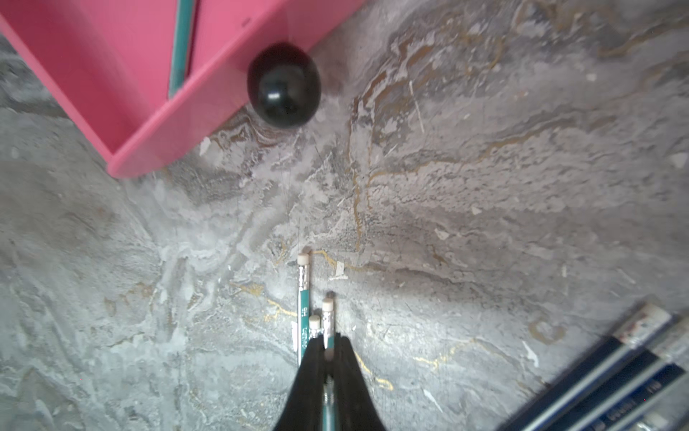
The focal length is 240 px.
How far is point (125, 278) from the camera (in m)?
0.196
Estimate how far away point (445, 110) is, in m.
0.124
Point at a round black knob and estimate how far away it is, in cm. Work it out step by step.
Location: (283, 81)
Edge pixels: (248, 93), (319, 78)
Span in the image = √((319 - 248)² + (93 - 78)²) = 73 px
Real span ≈ 2.9 cm
Distance = focal length × real span / span in the image = 240 × 2.9 / 73 = 9.5 cm
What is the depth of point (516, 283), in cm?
12.0
